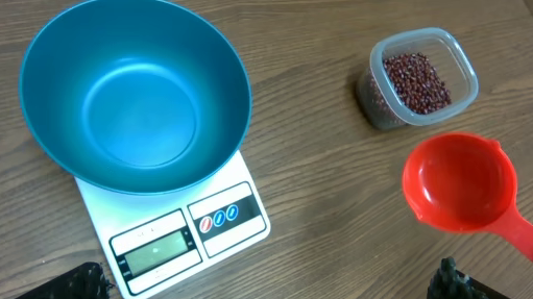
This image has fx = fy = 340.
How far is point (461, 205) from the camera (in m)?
0.22
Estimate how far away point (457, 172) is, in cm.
22.0
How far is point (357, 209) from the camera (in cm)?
41.7
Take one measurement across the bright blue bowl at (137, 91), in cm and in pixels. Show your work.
Real size ≈ 16.6 cm
Edge pixels: (20, 94), (250, 94)
Size in the image = 250 − 20 = 230 px
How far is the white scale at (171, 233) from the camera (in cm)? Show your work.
Real size ≈ 14.9 cm
Edge pixels: (101, 242), (252, 182)
Size in the image = √((252 − 101)² + (242 − 182)²) = 162 px
Depth = focal length × real size / size in the image = 340 × 14.9 / 162 = 31.3 cm
